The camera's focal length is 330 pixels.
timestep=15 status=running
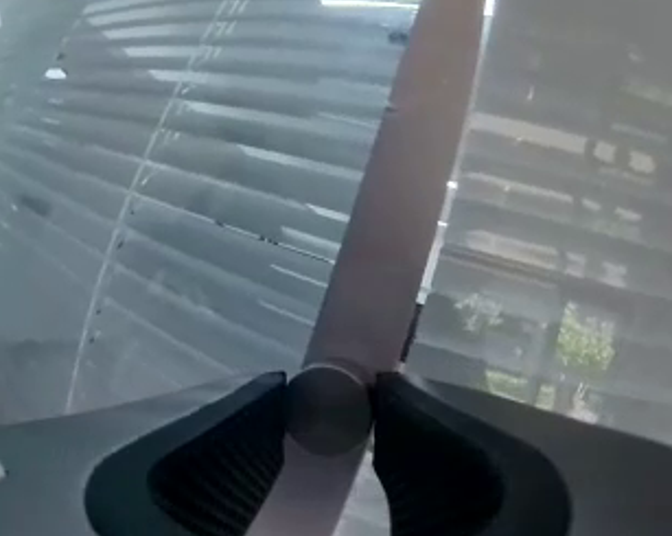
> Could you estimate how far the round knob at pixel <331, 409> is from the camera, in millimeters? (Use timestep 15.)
It's 105 mm away.
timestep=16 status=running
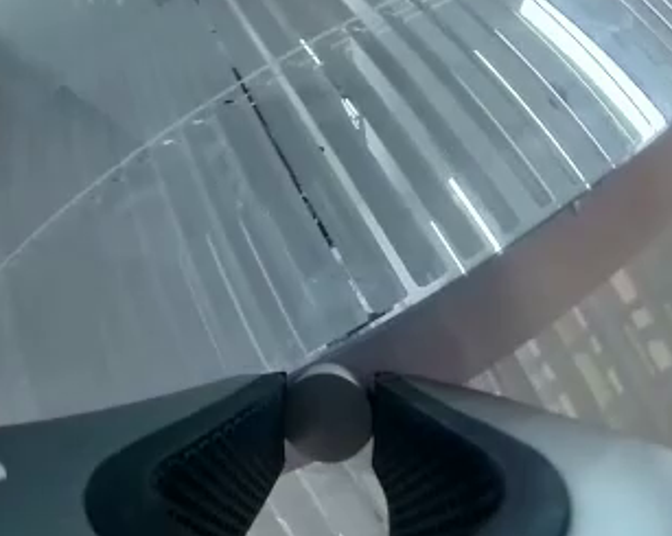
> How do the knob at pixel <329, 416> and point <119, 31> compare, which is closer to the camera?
The knob at pixel <329, 416> is in front.
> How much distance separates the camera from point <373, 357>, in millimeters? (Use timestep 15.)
The depth is 107 mm.
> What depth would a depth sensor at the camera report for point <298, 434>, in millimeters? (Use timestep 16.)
Estimated at 108 mm.
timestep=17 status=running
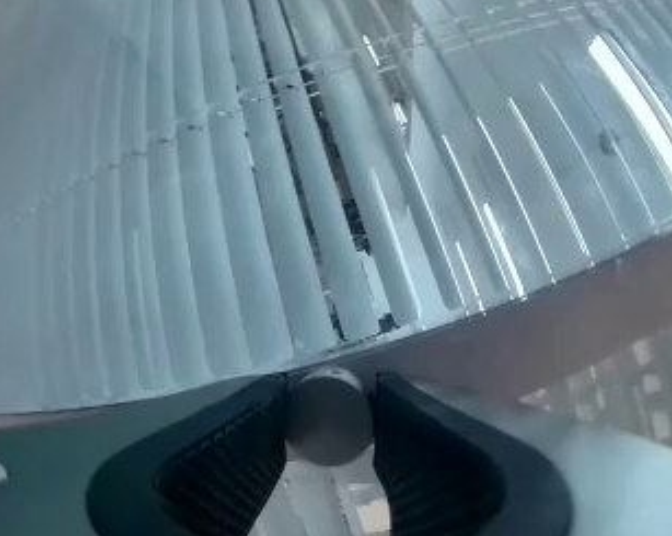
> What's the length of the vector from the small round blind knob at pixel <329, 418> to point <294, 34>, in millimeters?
About 182 mm.
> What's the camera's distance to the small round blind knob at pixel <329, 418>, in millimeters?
The camera is 105 mm from the small round blind knob at pixel <329, 418>.
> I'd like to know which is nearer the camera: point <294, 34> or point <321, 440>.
Should be point <321, 440>.
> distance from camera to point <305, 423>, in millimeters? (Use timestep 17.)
Maybe 105 mm.
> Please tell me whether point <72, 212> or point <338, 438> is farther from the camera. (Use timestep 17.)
Point <72, 212>, it's more distant.
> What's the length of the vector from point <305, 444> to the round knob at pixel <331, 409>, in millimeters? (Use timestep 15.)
Roughly 16 mm.
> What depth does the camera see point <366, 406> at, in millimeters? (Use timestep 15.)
It's roughly 103 mm from the lens.
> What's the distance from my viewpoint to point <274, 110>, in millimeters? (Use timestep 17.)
The camera is 144 mm from point <274, 110>.
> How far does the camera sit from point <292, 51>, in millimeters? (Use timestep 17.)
149 mm.
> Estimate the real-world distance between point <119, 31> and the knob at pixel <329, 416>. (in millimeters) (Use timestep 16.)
~321 mm
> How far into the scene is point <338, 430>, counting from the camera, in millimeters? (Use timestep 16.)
Its depth is about 108 mm.
